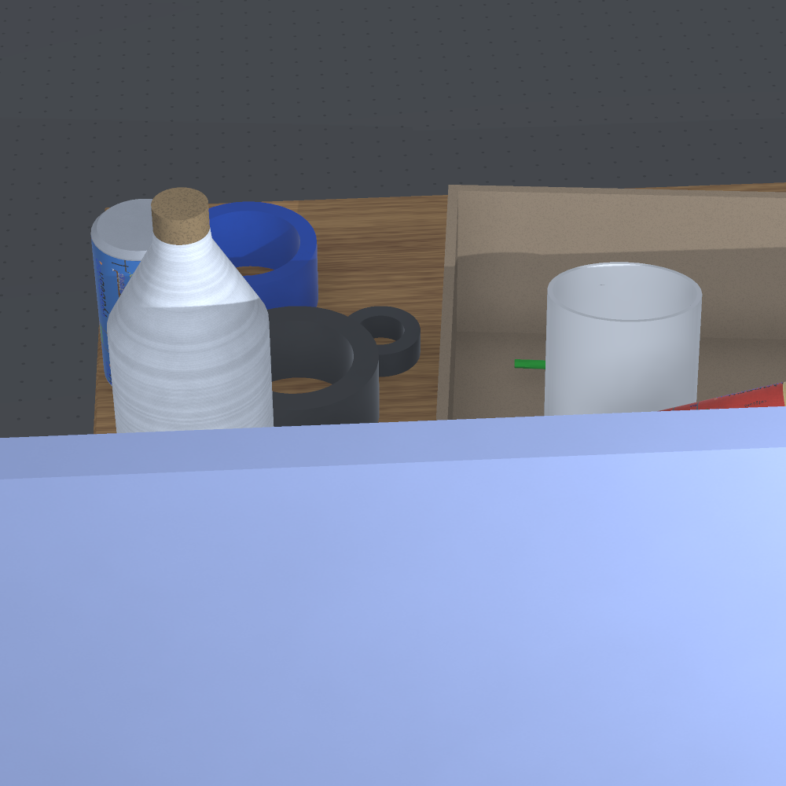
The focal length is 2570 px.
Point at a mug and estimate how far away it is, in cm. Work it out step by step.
Location: (621, 349)
Edge pixels: (546, 337), (699, 341)
Apparent size = sqrt((699 - 546)**2 + (341 - 337)**2) = 153 px
Physical size ~ 9.0 cm
Depth = focal length * physical size / apparent size = 2570 * 9.0 / 153 = 151.2 cm
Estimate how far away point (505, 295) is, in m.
1.742
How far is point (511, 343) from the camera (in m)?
1.753
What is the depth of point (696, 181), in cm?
320.3
